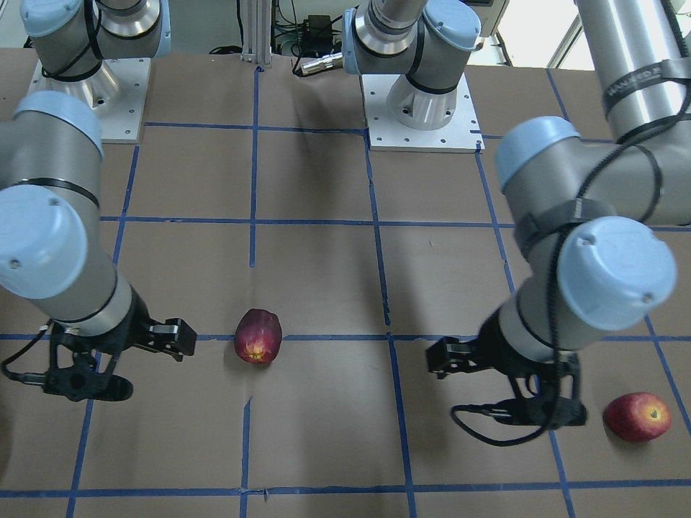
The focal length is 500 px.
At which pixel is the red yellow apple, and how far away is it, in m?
(633, 416), 0.757 m
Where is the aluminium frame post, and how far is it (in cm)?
(256, 14), 108.5 cm
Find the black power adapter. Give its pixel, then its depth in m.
(317, 29), 2.247 m
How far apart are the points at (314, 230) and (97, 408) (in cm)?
48.8
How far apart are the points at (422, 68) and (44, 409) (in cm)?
89.9
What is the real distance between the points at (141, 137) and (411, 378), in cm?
72.4
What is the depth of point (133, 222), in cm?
95.4
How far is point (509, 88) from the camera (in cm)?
119.7
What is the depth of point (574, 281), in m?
0.376
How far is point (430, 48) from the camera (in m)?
0.941
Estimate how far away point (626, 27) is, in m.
0.487
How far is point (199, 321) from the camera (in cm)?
86.3
